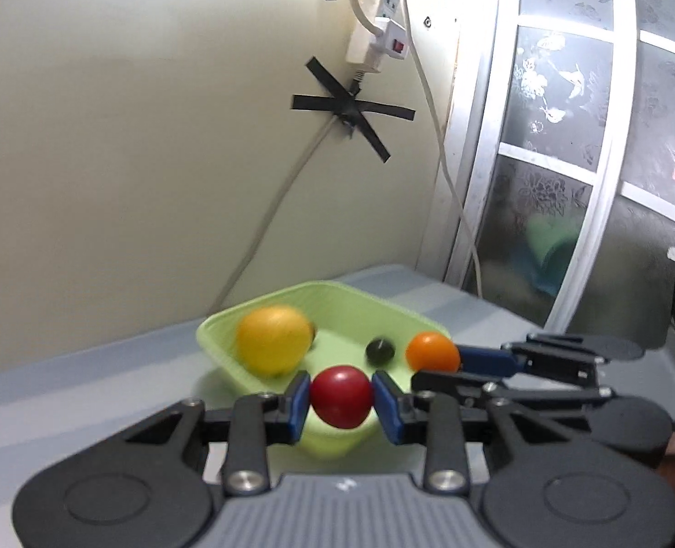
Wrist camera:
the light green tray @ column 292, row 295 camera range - 0.357 m
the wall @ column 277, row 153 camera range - 0.389 m
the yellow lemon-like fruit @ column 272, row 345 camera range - 0.268 m
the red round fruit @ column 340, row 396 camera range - 0.134 m
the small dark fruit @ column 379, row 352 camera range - 0.313 m
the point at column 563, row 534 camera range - 0.033 m
